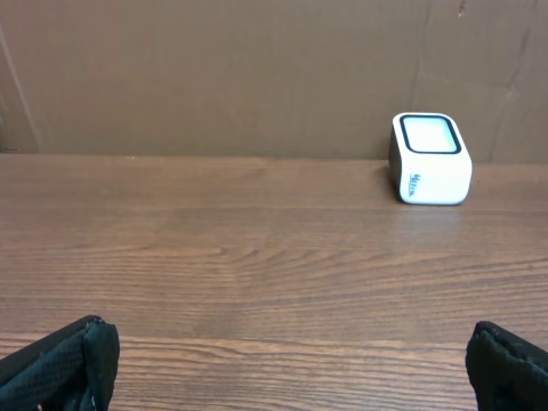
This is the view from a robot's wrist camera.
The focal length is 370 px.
The lateral shift required before the jaws line up with the white barcode scanner is 181 millimeters to the right.
Depth-wise, along the approach, the white barcode scanner lies in front of the fingers by 379 millimeters.
